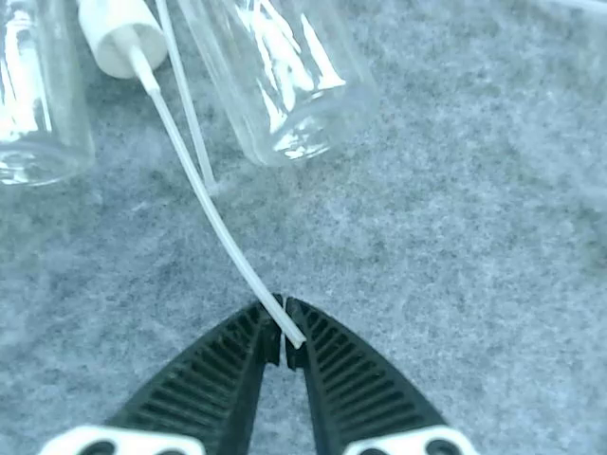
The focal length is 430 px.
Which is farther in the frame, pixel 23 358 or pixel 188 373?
pixel 23 358

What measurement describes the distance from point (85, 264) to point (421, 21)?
0.140 metres

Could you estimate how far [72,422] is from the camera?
0.133 metres

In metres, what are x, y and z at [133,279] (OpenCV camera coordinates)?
(-0.059, 0.016, 0.139)

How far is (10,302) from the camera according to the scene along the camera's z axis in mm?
139

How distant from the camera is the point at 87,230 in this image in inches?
5.58

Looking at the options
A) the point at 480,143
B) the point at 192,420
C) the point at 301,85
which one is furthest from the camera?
the point at 480,143

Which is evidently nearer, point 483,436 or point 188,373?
point 188,373

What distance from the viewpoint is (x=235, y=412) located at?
0.086 m

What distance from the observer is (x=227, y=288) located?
0.450ft

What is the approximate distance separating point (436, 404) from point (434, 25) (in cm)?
12.5

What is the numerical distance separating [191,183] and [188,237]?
0.059ft

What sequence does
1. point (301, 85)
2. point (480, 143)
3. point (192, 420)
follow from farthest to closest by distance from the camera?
point (480, 143) → point (301, 85) → point (192, 420)

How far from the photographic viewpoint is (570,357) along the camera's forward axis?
0.427 feet

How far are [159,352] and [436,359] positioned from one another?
0.283 ft

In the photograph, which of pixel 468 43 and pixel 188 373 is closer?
pixel 188 373

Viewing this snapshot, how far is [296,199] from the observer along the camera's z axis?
5.54 inches

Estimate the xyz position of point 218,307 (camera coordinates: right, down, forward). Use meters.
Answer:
(-0.030, 0.025, 0.136)

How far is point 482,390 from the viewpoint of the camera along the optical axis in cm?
13.0

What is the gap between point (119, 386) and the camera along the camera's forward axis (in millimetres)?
134

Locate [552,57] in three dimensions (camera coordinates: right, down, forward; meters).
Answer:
(0.081, -0.058, 0.145)

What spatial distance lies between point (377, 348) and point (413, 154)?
2.51 inches

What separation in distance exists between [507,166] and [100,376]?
14.7cm
